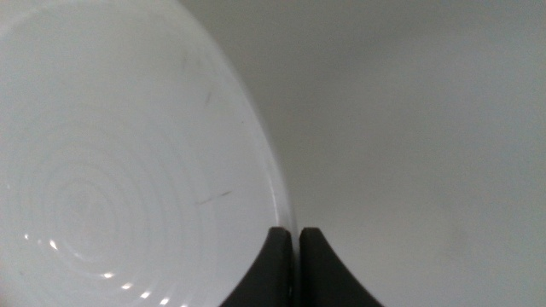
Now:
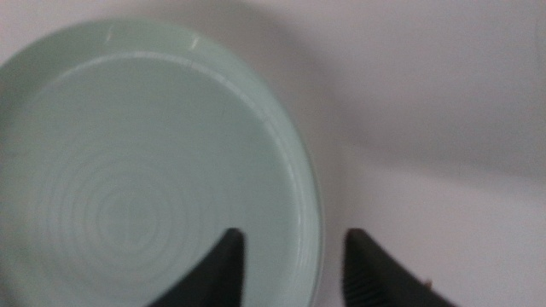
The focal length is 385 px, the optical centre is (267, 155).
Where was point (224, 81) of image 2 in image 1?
out of view
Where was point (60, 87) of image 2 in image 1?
out of view
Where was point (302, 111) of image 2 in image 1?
out of view
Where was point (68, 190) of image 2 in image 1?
out of view
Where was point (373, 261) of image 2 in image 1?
on the gripper
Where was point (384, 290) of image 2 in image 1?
on the gripper
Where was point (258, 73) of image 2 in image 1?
out of view
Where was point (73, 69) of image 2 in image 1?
out of view
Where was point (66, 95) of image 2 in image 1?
out of view
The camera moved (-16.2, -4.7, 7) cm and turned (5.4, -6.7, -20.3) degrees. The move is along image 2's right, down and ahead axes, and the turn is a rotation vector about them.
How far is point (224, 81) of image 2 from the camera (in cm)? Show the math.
In image 1: out of view, so can't triangulate
Depth by eye ≈ 17.2 cm
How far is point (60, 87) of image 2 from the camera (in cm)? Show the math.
In image 1: out of view, so can't triangulate
Depth by eye ≈ 19.7 cm
